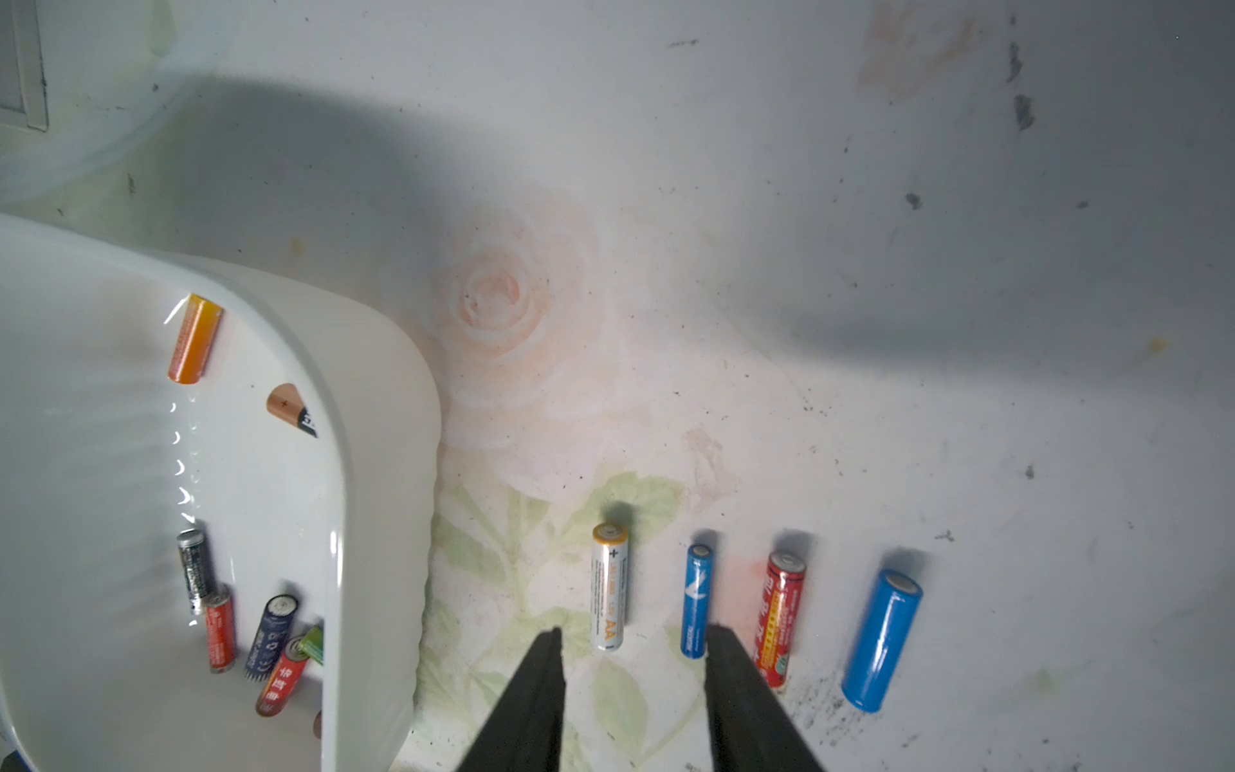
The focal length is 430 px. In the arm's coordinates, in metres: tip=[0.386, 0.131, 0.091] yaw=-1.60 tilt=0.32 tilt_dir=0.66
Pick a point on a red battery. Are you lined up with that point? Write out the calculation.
Red battery: at (786, 567)
Going straight down, the gripper lands at: (665, 488)
Offset right in the picture ≈ 0.046 m
Offset up in the picture ≈ -0.022 m
Picture right, in the arm's axes = (cos(yaw), sin(yaw)) = (cos(-1.60), sin(-1.60)) = (-0.029, -1.000)
Picture up, in the arm's axes = (-sin(yaw), cos(yaw)) = (1.000, -0.029)
Move = offset right × picture right + offset up × picture up = 0.046 × (-0.029, -1.000) + (-0.022) × (1.000, -0.029) = (-0.023, -0.045) m
Goal = tip + move = (0.386, 0.131) + (-0.023, -0.045) = (0.363, 0.086) m
Distance to move = √((-0.023)² + (-0.045)²) = 0.051 m
Lined up (within 0.02 m)? 0.051 ≥ 0.02, so no
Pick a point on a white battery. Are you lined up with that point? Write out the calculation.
White battery: at (611, 548)
Going straight down, the gripper lands at: (665, 488)
Offset right in the picture ≈ -0.019 m
Offset up in the picture ≈ -0.021 m
Picture right, in the arm's axes = (cos(yaw), sin(yaw)) = (cos(-1.60), sin(-1.60)) = (-0.029, -1.000)
Picture up, in the arm's axes = (-sin(yaw), cos(yaw)) = (1.000, -0.029)
Move = offset right × picture right + offset up × picture up = -0.019 × (-0.029, -1.000) + (-0.021) × (1.000, -0.029) = (-0.020, 0.020) m
Goal = tip + move = (0.386, 0.131) + (-0.020, 0.020) = (0.366, 0.151) m
Distance to move = √((-0.020)² + 0.020²) = 0.028 m
Lined up (within 0.02 m)? 0.028 ≥ 0.02, so no
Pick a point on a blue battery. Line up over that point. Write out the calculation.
Blue battery: at (898, 593)
Going straight down, the gripper lands at: (665, 488)
Offset right in the picture ≈ 0.083 m
Offset up in the picture ≈ -0.025 m
Picture right, in the arm's axes = (cos(yaw), sin(yaw)) = (cos(-1.60), sin(-1.60)) = (-0.029, -1.000)
Picture up, in the arm's axes = (-sin(yaw), cos(yaw)) = (1.000, -0.029)
Move = offset right × picture right + offset up × picture up = 0.083 × (-0.029, -1.000) + (-0.025) × (1.000, -0.029) = (-0.027, -0.082) m
Goal = tip + move = (0.386, 0.131) + (-0.027, -0.082) = (0.359, 0.049) m
Distance to move = √((-0.027)² + (-0.082)²) = 0.086 m
Lined up before the move (within 0.02 m)? 0.086 ≥ 0.02, so no
